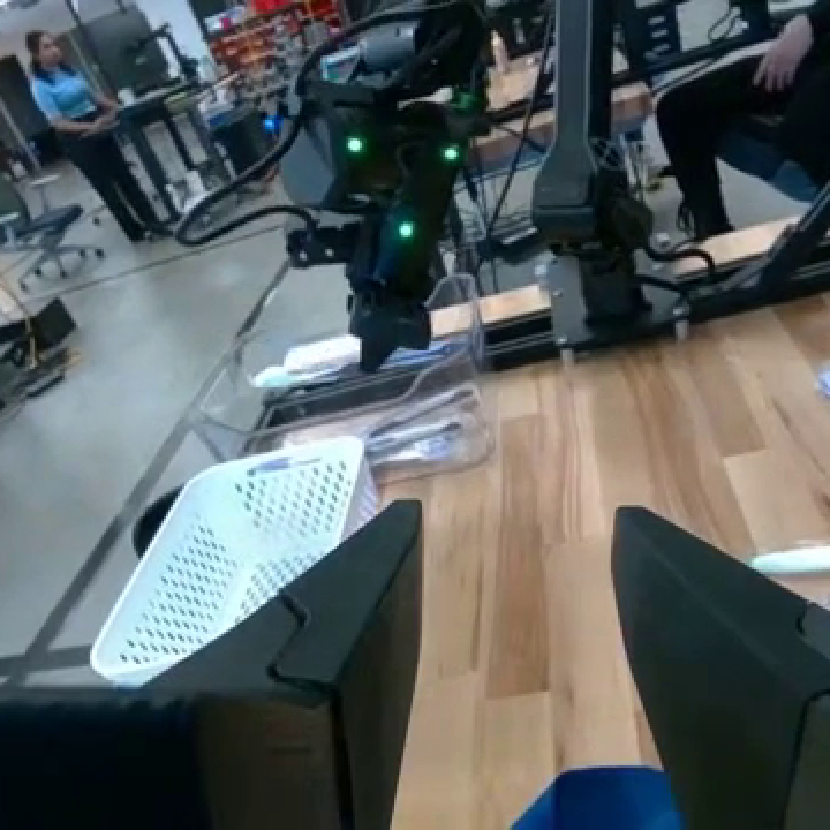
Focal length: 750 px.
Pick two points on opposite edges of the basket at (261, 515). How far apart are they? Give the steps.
Physical span ≈ 21.7 cm
Opposite edges: (90, 652), (356, 439)
Span in pixels = √((356 − 90)² + (652 − 439)²) = 341 px
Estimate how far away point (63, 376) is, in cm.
390.6
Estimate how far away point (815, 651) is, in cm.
6.5
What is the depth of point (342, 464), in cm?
55.1
